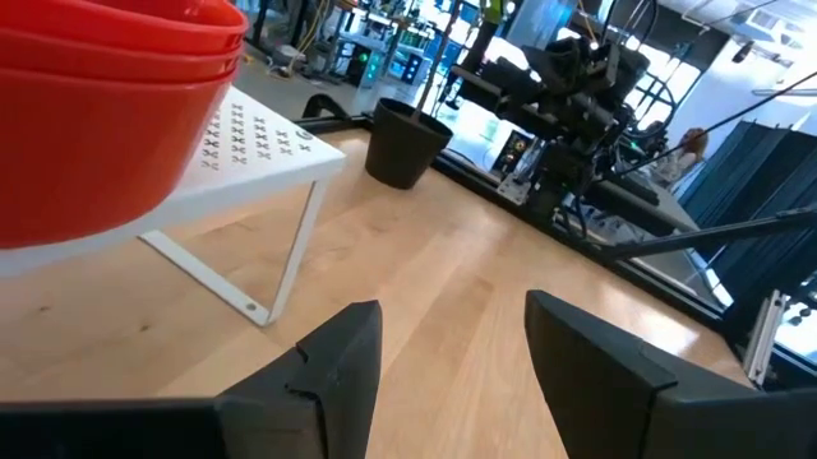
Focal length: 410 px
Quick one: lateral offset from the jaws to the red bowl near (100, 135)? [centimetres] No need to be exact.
8 cm to the left

